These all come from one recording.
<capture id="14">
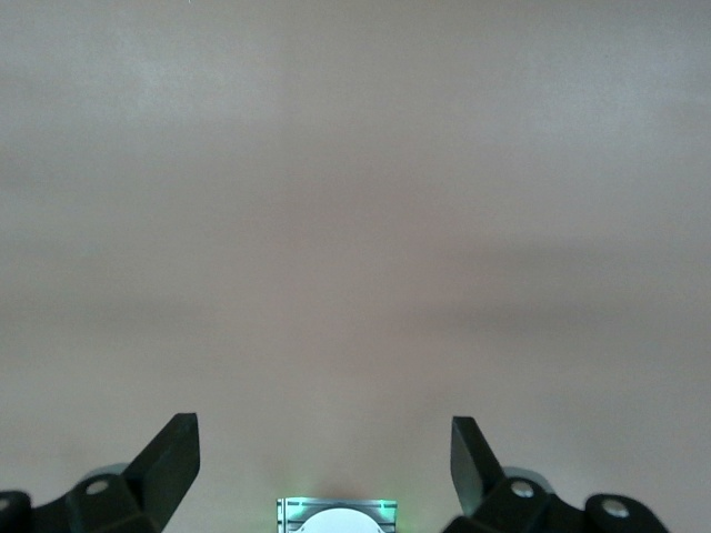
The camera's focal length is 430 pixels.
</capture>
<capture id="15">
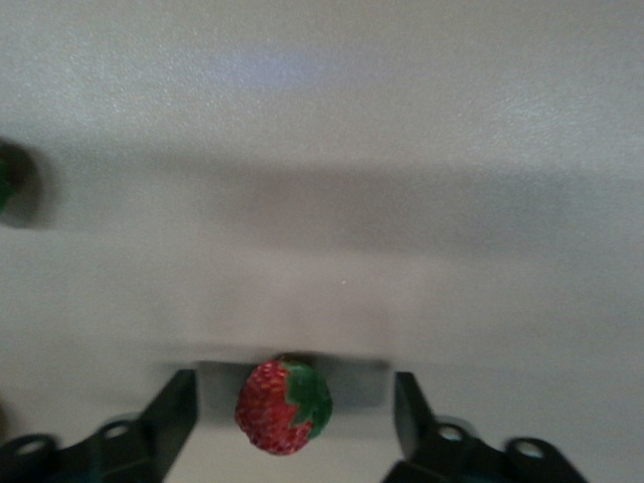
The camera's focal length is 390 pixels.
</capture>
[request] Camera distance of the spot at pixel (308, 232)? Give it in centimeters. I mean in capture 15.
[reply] Maybe 14.2 cm.
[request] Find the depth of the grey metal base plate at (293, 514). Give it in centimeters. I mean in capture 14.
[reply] Close to 70.9 cm.
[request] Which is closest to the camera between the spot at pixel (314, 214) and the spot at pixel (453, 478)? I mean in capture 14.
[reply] It looks like the spot at pixel (453, 478) is nearer.
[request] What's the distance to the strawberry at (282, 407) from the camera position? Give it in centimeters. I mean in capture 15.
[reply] Depth: 13.4 cm.
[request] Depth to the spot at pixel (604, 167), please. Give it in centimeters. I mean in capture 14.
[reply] The depth is 55.3 cm.
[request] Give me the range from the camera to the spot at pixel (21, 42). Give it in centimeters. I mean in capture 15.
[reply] Approximately 12.5 cm.
